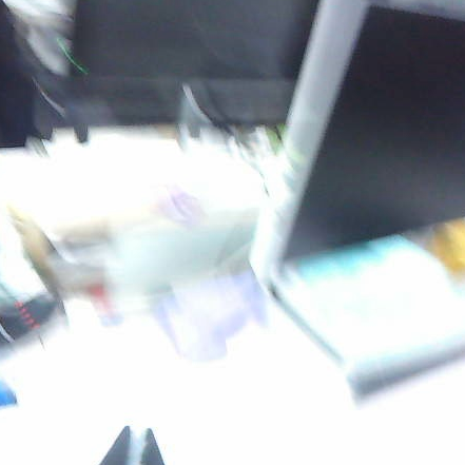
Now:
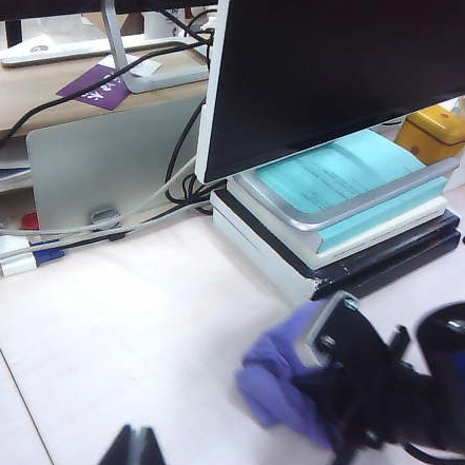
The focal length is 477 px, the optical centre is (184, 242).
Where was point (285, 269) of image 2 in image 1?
[320, 352]
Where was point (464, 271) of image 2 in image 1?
out of view
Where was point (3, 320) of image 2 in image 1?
[67, 372]
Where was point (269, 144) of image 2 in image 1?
[313, 241]
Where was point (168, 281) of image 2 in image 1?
[212, 353]
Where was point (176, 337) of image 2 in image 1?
[218, 405]
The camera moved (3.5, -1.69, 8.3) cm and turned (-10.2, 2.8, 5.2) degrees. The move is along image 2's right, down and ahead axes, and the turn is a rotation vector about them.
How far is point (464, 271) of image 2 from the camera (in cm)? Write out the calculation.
In image 1: out of view, so can't triangulate
Estimated depth ~ 66.5 cm
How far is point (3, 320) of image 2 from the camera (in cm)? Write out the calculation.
In image 1: (67, 372)
Lens distortion: small
Corrected for the turn = (67, 372) rotated by (10.2, -2.8, -5.2) degrees = (55, 296)
Parallax in x = 55 - 3 = 52 px
Pixels from centre = 55 - 184 = -129 px
Depth = (focal length * move right - pixels from centre * move ahead) / parallax = (477 * 3.5 - (-129) * 8.3) / 52 = (1669.5 - (-1070.7)) / 52 = 2740.2 / 52 = 52.7 cm
